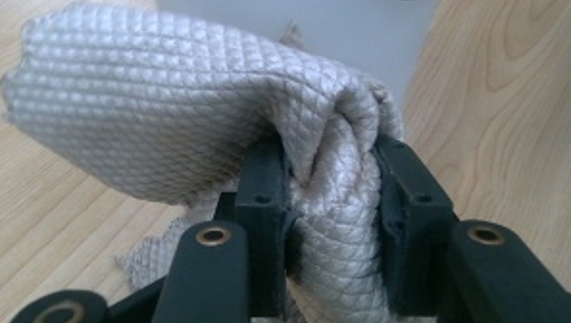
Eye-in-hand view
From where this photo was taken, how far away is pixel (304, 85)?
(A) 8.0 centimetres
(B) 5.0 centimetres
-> A
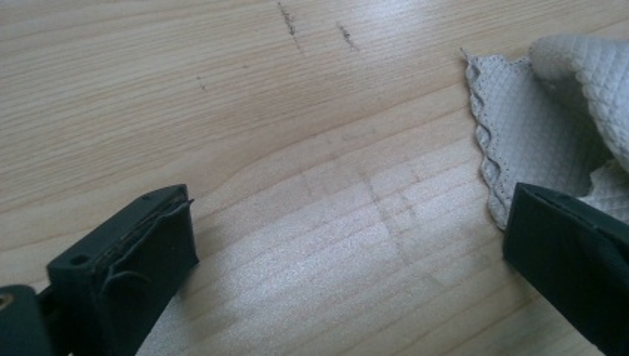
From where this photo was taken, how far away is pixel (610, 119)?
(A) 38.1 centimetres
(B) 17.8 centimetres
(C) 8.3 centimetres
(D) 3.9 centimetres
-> C
